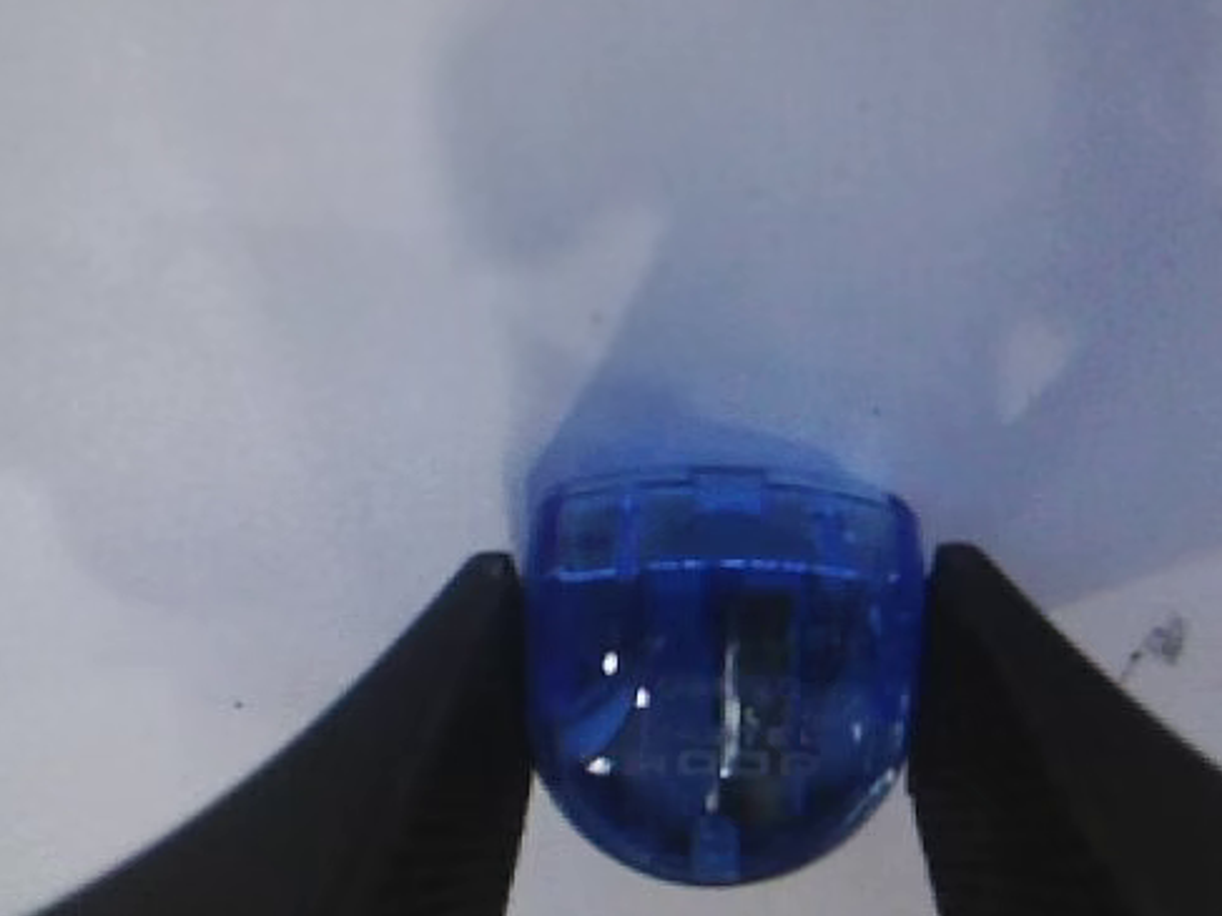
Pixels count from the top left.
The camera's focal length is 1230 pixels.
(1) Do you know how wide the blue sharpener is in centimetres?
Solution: approx. 3.5 cm
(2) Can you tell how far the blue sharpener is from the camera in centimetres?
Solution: approx. 11.0 cm
